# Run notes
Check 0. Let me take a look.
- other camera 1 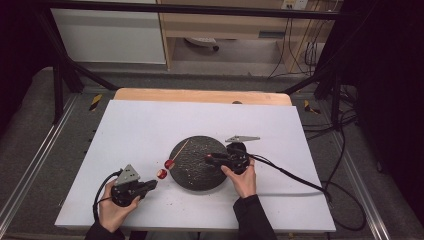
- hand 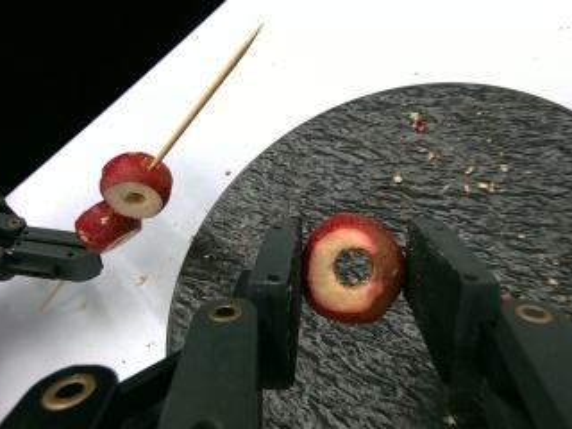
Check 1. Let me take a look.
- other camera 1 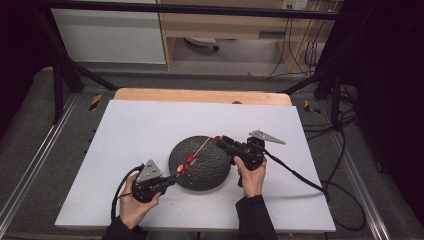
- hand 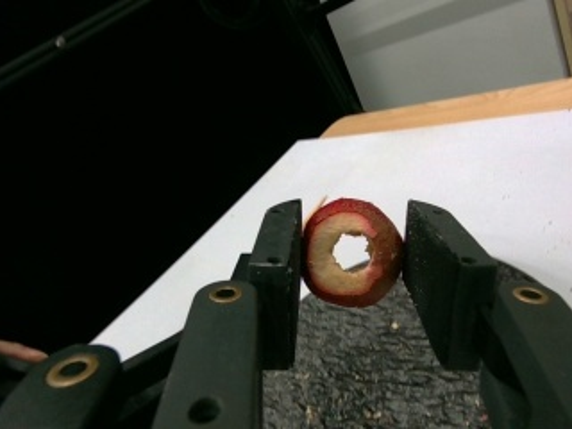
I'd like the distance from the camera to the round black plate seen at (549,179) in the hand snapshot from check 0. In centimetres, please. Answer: 14.8
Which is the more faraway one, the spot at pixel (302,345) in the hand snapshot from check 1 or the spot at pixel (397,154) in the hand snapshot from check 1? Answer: spot at pixel (397,154) in the hand snapshot from check 1
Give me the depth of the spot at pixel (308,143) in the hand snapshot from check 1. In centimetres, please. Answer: 64.8
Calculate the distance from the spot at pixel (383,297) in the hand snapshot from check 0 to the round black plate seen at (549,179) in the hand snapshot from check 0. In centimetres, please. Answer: 10.3
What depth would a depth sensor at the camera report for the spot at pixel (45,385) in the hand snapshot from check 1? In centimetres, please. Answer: 5.6
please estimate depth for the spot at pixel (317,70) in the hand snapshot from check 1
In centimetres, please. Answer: 154.7
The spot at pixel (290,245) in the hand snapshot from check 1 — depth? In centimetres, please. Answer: 8.4
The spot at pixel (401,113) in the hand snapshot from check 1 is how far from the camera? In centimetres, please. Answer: 55.7
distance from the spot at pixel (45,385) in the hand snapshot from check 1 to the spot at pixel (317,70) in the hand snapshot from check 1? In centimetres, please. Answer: 161.5
